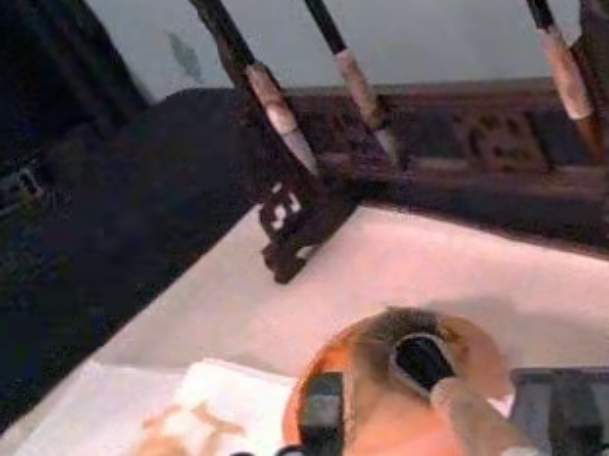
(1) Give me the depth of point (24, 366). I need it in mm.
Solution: 613 millimeters
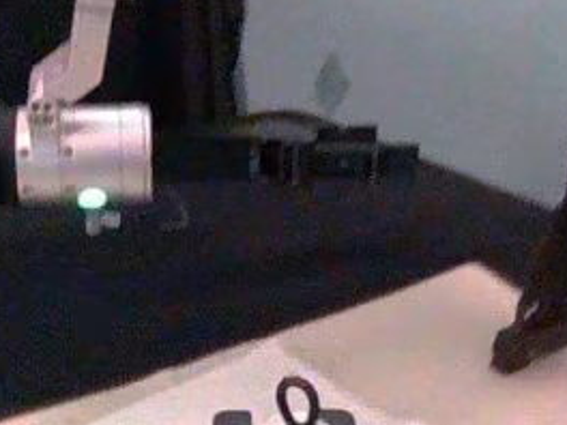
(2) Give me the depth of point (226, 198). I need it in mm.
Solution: 777 millimeters
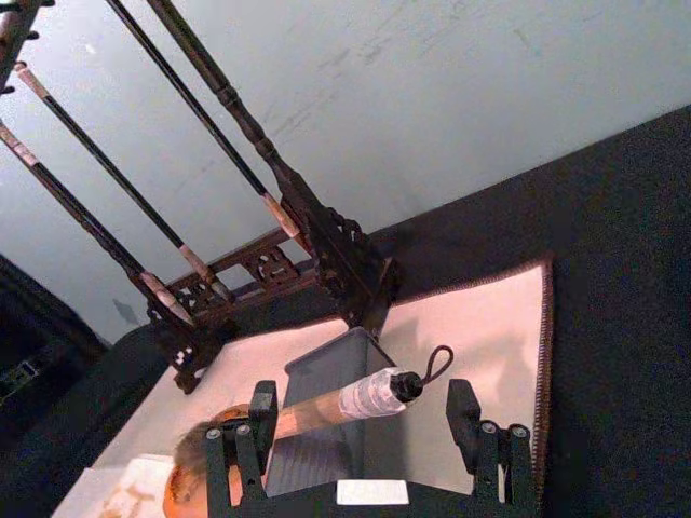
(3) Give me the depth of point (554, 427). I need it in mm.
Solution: 197 millimeters
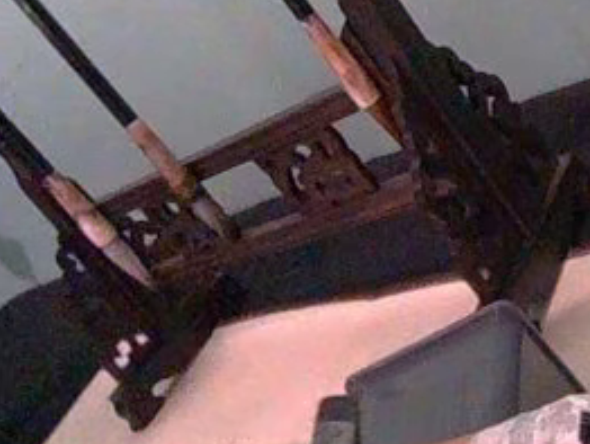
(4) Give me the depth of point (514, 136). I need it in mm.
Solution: 357 millimeters
